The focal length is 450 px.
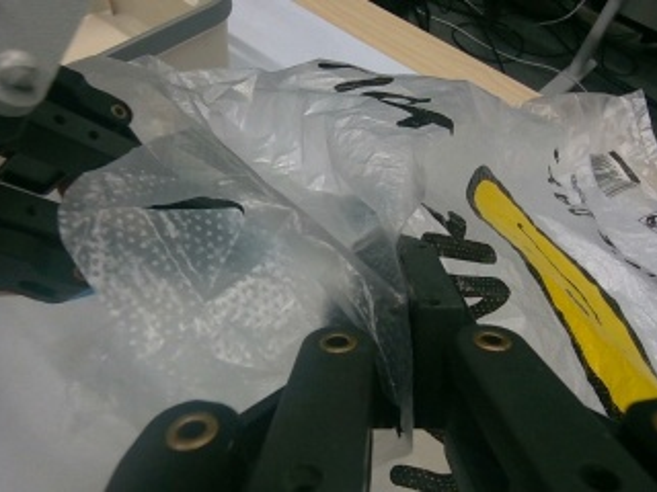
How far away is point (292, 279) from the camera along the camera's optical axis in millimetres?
104

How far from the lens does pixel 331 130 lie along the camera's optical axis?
16.2cm

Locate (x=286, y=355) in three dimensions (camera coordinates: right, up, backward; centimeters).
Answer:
(-1.0, -2.5, -10.3)

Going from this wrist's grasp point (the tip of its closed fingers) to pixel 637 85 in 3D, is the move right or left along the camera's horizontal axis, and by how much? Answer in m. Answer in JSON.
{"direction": "right", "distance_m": 1.071}

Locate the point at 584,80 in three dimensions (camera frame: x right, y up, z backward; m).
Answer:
(0.885, 0.573, -1.493)

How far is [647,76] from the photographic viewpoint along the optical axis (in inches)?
60.30

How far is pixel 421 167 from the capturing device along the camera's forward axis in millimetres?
156

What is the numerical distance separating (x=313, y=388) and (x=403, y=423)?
0.084 ft

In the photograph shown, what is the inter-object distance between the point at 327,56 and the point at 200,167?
339 mm

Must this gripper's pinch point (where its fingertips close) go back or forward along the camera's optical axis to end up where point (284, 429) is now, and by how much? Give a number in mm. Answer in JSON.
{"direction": "back", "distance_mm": 55}

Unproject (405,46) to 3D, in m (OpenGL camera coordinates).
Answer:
(0.081, 0.211, -0.464)

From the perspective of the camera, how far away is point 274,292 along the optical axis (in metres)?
0.107

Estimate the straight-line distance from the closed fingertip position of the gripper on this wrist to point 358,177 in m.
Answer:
0.047

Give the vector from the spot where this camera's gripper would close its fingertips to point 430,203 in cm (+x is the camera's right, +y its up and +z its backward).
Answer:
(2.1, 2.3, -3.9)

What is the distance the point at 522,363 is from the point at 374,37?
472 millimetres

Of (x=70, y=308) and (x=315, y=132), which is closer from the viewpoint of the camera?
(x=315, y=132)

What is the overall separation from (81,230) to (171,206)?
23 millimetres

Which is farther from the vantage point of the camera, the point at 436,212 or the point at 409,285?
the point at 436,212

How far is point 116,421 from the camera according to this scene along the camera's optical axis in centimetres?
23.8

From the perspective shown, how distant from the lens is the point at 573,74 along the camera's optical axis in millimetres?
1468

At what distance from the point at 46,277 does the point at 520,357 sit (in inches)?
6.10

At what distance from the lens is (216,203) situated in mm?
117

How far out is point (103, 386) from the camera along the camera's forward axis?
0.811 ft

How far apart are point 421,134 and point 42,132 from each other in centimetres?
13.5

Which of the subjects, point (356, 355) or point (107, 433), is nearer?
point (356, 355)

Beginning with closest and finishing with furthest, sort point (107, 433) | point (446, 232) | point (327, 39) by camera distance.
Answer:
point (446, 232) → point (107, 433) → point (327, 39)

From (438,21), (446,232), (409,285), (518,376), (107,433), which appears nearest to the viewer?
(518,376)
